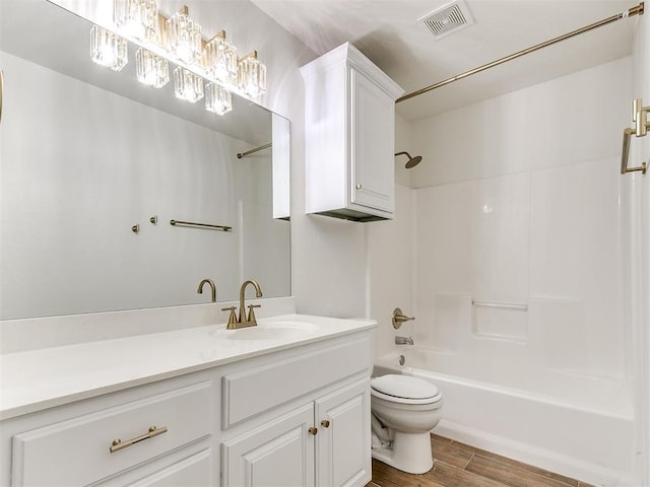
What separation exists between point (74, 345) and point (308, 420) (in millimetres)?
835

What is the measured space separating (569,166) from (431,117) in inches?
47.5

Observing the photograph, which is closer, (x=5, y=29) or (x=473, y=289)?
(x=5, y=29)

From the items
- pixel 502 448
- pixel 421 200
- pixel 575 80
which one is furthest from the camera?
pixel 421 200

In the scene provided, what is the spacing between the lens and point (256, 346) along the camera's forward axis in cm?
111

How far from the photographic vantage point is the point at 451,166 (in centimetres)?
302

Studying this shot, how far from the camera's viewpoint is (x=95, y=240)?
47.3 inches

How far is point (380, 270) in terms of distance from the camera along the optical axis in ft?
9.07

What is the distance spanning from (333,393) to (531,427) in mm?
1313

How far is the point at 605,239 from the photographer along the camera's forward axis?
2.30 metres

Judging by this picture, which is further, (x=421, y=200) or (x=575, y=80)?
(x=421, y=200)

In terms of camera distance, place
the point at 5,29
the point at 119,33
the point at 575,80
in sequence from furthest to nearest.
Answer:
1. the point at 575,80
2. the point at 119,33
3. the point at 5,29

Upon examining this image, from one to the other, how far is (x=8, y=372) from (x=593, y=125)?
3242 millimetres

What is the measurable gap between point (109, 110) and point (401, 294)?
248cm

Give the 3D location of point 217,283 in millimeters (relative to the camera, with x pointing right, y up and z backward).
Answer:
(-495, -185, -1583)

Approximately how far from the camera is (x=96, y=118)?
1.22 meters

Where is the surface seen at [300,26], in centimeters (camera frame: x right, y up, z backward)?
(-14, 123, -194)

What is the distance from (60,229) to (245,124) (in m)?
0.95

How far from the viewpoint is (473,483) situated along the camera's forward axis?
5.78 feet

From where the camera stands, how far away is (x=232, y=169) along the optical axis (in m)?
1.67

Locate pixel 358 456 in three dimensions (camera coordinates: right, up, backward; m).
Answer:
(0.15, -0.97, -1.56)

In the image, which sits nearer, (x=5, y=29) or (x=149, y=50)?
(x=5, y=29)

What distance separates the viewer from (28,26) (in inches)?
43.1
